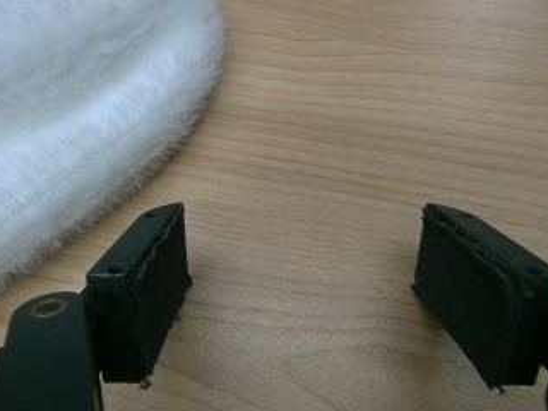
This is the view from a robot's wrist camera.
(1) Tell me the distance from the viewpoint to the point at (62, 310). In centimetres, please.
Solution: Its depth is about 6.4 centimetres.
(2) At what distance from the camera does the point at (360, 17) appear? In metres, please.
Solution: About 0.176 metres.
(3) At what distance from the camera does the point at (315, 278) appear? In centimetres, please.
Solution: The depth is 13.9 centimetres.
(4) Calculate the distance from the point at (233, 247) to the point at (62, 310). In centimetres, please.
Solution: I'd say 8.5 centimetres.
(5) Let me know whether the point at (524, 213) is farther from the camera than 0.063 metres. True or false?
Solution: True
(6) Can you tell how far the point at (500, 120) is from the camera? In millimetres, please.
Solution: The camera is 157 millimetres from the point at (500, 120).
